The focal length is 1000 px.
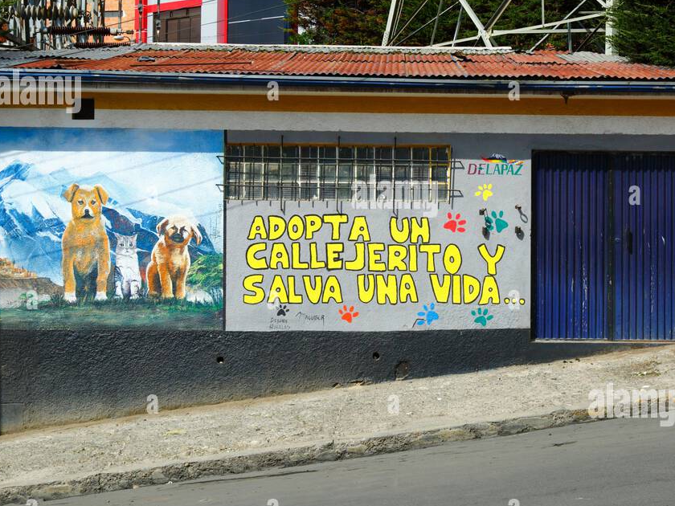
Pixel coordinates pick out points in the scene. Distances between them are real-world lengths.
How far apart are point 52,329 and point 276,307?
2.48m

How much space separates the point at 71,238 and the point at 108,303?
827 mm

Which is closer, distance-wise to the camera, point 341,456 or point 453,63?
point 341,456

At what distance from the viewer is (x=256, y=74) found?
10.7 m

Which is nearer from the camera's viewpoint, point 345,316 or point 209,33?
point 345,316

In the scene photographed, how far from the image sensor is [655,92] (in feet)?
34.6

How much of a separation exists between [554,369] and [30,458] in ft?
17.3

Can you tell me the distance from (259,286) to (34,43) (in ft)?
40.6

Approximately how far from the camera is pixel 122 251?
36.5 feet

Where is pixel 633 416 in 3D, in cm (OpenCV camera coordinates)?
(260, 144, 863)

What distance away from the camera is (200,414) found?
10.5m

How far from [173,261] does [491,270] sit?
11.5 ft

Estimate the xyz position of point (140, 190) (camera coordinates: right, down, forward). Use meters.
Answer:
(-2.17, -0.69, 11.12)

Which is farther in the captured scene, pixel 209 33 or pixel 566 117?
pixel 209 33

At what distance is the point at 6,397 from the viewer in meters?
11.2

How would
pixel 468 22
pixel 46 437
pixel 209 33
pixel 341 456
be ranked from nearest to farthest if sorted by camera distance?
pixel 341 456, pixel 46 437, pixel 468 22, pixel 209 33

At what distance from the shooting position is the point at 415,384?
35.0ft

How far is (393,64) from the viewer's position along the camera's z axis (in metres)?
12.1

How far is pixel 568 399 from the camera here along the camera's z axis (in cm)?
915

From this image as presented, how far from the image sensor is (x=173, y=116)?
11127 mm

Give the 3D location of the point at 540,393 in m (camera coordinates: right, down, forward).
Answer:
(1.95, 1.36, 9.52)

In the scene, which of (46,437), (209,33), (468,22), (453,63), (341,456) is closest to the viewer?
(341,456)

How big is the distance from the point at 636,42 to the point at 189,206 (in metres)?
6.70
